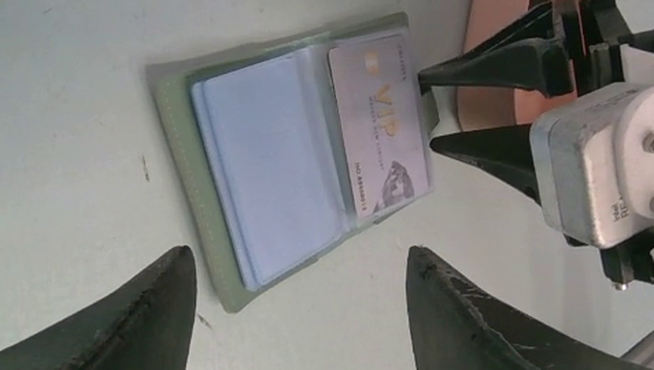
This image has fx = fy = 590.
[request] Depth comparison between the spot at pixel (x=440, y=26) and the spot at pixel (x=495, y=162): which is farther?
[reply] The spot at pixel (x=440, y=26).
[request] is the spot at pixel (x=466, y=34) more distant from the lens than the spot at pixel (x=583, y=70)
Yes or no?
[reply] Yes.
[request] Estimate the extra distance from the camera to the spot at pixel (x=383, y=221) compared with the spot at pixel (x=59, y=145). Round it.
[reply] 0.12 m.
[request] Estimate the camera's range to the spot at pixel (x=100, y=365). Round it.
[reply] 0.08 m.
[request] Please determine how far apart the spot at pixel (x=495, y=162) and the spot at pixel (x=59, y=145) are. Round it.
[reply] 0.20 m.
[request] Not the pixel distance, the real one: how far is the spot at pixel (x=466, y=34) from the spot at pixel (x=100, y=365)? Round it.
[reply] 0.34 m.
